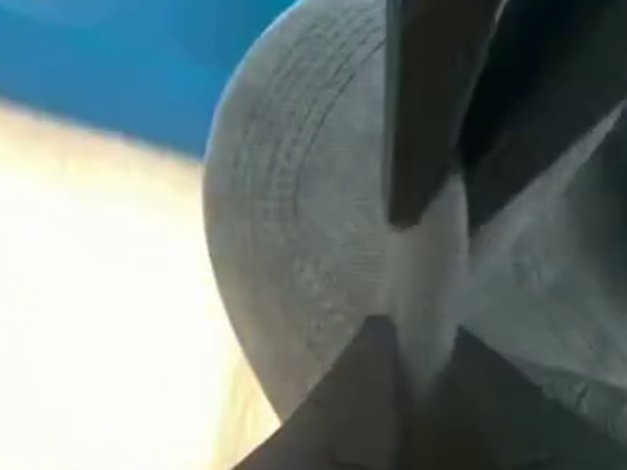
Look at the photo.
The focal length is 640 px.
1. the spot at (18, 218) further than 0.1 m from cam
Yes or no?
Yes.
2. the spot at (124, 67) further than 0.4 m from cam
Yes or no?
No.
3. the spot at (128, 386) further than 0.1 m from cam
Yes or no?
Yes.
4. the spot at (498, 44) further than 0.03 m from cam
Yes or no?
Yes.
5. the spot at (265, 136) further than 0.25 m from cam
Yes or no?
No.
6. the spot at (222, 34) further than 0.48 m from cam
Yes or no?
No.
